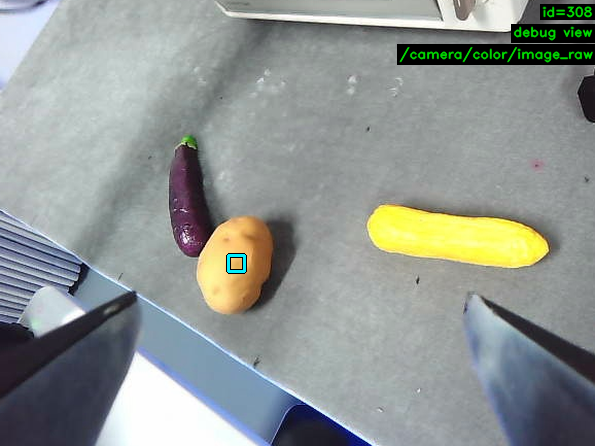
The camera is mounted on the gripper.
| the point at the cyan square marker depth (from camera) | 41.1 centimeters |
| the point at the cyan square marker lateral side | left |
